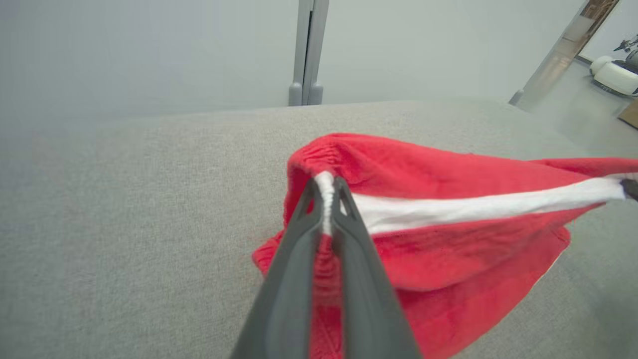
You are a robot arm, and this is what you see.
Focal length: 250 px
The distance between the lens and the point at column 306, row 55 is 26.4 in.
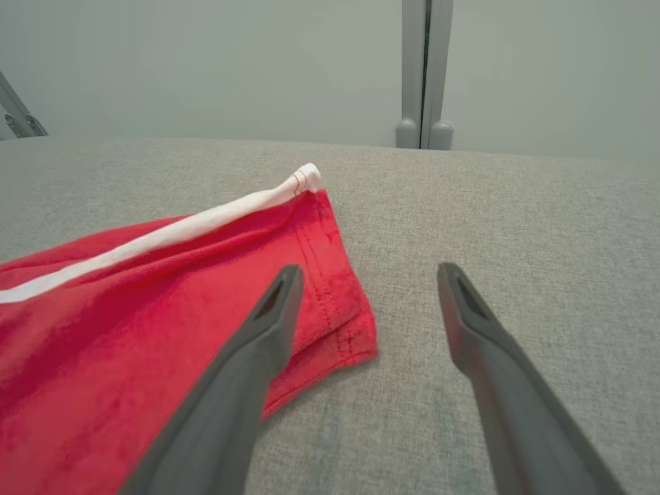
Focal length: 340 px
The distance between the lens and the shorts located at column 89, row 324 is 6.5 in.
